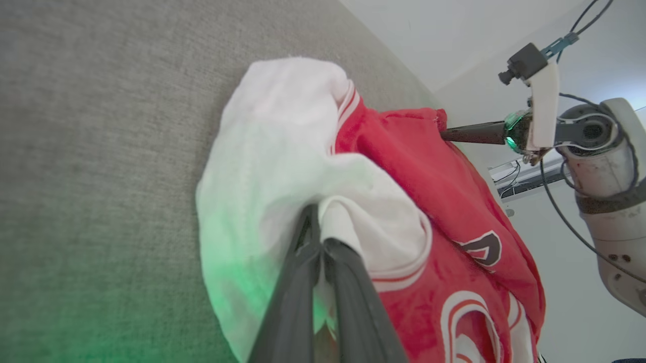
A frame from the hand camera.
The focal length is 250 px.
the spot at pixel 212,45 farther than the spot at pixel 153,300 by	0.044 meters
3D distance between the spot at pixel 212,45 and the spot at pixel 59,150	0.077 meters
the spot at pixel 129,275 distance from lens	0.072 meters
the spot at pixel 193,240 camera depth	0.086 meters
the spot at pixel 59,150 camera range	0.070 meters
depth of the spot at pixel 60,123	0.072 meters
